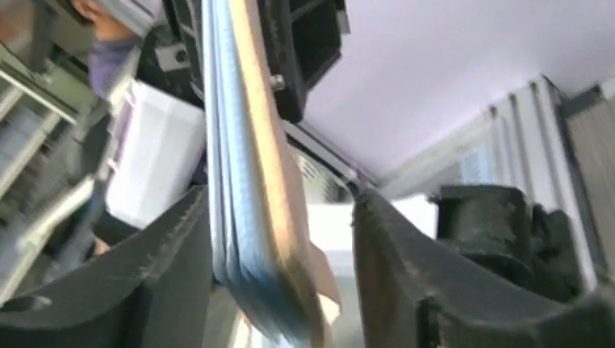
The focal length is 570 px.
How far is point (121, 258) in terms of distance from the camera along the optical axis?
3.51 inches

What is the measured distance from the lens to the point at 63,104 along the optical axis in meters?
4.18

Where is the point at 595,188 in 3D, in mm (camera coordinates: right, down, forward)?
(272, 13, 544)

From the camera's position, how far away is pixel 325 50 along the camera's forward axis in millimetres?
214

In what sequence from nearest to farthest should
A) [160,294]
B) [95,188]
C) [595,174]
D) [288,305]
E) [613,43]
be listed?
[160,294] < [288,305] < [595,174] < [95,188] < [613,43]

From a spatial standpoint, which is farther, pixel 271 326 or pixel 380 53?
pixel 380 53

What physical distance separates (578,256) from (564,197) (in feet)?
0.24

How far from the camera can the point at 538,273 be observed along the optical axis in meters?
0.46

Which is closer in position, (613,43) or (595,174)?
(595,174)

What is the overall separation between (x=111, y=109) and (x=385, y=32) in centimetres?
34.8

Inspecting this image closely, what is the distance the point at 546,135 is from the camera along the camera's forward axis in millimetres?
636

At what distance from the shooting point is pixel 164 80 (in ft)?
1.16

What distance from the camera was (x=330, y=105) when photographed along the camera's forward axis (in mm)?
787

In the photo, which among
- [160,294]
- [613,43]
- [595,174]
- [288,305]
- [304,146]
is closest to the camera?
[160,294]

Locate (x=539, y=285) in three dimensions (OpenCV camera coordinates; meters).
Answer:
(0.178, 0.085, 0.448)

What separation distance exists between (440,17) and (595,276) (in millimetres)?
333

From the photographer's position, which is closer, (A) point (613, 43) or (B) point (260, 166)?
(B) point (260, 166)

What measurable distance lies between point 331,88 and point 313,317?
0.67 meters

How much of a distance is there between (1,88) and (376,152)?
3.99m

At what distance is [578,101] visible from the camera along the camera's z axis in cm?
65.1

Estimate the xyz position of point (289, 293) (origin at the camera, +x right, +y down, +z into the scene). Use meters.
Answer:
(-0.003, 0.022, 0.109)

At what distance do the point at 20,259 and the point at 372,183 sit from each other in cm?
338.7

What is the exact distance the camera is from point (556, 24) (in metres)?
0.65
